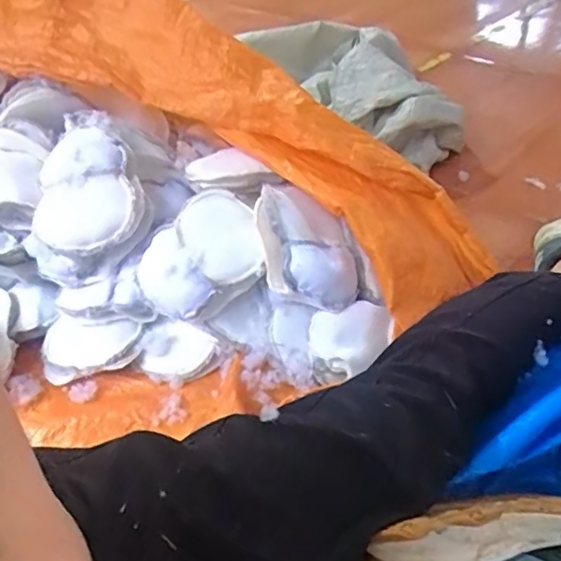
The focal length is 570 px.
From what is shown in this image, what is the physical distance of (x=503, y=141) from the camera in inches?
49.97

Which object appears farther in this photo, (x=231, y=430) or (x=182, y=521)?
(x=231, y=430)

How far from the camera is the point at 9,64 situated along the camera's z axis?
84.4 cm

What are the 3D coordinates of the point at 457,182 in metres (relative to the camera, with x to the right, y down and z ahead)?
(0.352, -0.194, 1.137)

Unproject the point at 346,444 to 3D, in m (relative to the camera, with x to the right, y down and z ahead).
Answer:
(0.058, 0.146, 0.509)

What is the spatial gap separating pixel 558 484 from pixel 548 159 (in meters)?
0.76

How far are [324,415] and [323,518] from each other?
0.321 feet

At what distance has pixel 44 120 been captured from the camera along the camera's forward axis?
879 mm

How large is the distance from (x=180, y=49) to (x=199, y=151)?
0.562 ft

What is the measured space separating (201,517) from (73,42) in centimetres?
72.9

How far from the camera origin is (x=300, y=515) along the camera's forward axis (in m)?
0.46

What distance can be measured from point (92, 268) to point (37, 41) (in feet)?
1.22

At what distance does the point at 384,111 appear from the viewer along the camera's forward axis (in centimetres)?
113.3

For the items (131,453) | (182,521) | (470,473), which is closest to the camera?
(182,521)

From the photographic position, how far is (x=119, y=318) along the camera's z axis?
0.79 metres

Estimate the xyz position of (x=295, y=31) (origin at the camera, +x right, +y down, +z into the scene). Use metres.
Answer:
(0.036, -0.616, 1.417)

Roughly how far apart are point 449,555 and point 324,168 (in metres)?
0.51

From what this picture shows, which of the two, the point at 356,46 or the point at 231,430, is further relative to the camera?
the point at 356,46

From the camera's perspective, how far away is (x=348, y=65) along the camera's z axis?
4.042 ft

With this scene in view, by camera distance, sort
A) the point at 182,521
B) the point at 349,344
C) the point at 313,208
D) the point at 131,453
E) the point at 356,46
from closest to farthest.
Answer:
1. the point at 182,521
2. the point at 131,453
3. the point at 349,344
4. the point at 313,208
5. the point at 356,46

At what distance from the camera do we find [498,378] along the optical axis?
1.983ft

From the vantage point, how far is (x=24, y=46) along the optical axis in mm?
872
